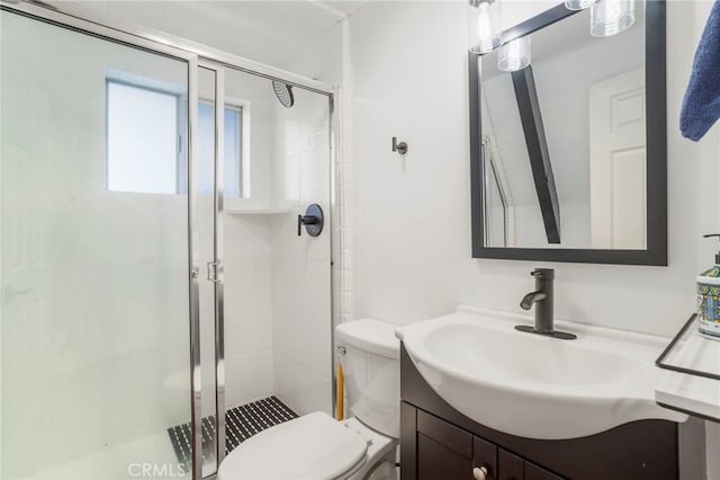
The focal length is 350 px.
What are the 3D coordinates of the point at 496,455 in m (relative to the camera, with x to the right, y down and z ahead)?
(0.28, 0.45, 0.73)

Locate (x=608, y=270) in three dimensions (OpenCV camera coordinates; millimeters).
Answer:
(644, 80, 912)

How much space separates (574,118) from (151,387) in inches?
71.6

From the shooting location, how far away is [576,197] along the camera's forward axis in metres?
0.98

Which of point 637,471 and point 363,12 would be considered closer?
point 637,471

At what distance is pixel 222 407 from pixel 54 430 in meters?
0.58

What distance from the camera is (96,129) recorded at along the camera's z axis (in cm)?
133

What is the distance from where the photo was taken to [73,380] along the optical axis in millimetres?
1332

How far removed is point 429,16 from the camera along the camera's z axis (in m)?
1.34

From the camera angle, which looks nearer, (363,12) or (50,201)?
(50,201)

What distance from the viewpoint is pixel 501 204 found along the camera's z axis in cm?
114

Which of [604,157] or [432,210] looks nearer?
[604,157]

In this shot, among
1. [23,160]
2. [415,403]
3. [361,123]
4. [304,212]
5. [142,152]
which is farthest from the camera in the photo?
[304,212]

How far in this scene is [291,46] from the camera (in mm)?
2043

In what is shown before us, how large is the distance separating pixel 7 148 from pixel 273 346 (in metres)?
1.73

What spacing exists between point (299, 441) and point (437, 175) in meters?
1.05

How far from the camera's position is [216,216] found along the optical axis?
4.94 feet

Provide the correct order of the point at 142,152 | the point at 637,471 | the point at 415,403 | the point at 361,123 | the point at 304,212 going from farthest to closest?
the point at 304,212
the point at 361,123
the point at 142,152
the point at 415,403
the point at 637,471

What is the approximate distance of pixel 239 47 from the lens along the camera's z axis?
2.04m

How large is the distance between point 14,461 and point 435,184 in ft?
5.93

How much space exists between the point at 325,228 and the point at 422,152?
71 centimetres

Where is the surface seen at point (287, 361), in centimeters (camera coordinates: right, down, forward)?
(-47, 78, 227)

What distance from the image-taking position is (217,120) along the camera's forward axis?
4.87 ft
